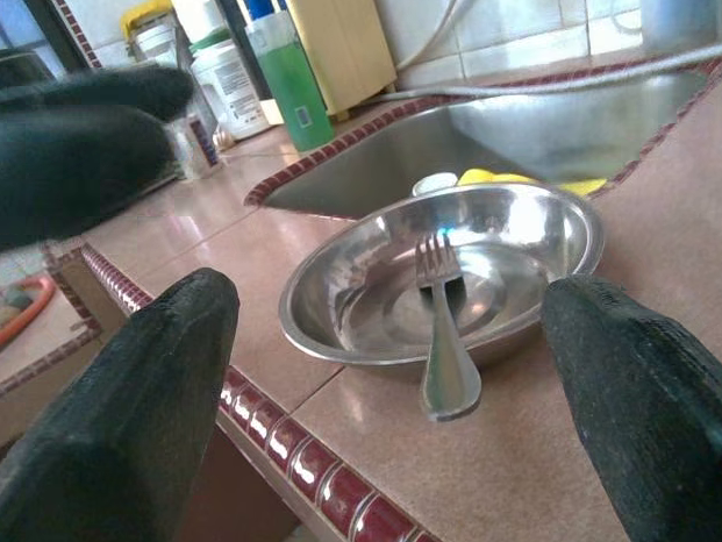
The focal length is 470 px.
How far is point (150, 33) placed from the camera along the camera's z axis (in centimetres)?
96.5

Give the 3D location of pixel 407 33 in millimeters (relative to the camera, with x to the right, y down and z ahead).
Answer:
(73, -373, 727)

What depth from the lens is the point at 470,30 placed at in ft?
2.132

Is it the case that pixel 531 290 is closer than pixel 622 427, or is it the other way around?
pixel 622 427

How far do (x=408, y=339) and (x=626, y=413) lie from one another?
0.141m

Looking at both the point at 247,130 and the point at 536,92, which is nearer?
the point at 536,92

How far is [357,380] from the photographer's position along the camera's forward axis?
0.197 meters

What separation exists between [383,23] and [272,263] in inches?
22.90

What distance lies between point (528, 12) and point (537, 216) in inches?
19.09

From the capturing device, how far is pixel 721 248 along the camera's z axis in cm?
18.6

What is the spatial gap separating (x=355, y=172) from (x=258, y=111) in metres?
0.379

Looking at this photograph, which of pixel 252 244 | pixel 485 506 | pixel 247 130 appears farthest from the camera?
pixel 247 130

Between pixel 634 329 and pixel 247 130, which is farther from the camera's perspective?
pixel 247 130

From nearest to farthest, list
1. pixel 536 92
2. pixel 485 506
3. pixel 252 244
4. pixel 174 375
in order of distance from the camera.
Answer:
pixel 174 375 → pixel 485 506 → pixel 252 244 → pixel 536 92

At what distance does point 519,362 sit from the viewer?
0.173 m

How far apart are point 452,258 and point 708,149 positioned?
0.155 meters

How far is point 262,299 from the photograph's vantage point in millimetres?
290

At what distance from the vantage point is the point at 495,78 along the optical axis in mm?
620

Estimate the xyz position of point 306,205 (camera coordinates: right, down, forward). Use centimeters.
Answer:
(-7.0, -8.4, 59.7)

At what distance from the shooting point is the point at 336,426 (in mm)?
178

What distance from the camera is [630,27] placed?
50.7 cm

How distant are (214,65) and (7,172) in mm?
874

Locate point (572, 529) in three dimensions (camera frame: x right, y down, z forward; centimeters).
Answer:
(5.2, 6.4, 11.6)
